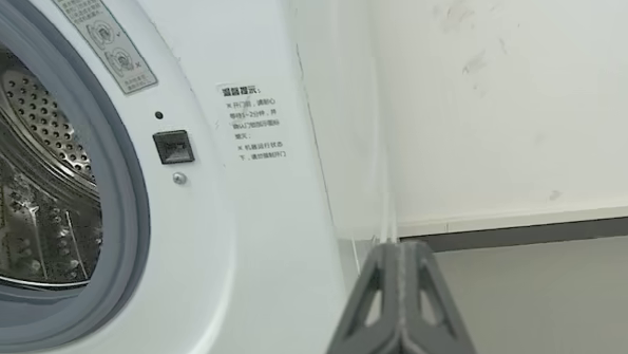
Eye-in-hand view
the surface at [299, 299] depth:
0.382 metres
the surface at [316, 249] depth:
0.361 metres
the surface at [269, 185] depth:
0.346 metres
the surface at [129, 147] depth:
0.376 metres
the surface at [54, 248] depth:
0.777 metres
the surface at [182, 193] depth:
0.382 metres
